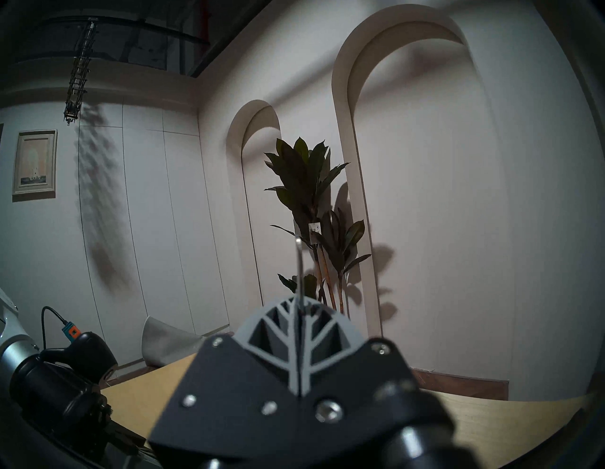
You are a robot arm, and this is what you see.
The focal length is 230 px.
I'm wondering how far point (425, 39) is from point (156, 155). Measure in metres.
2.43
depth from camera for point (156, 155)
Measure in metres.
2.15
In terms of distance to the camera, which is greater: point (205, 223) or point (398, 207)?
point (205, 223)
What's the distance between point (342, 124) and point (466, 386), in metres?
1.75
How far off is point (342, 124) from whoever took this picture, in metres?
1.41
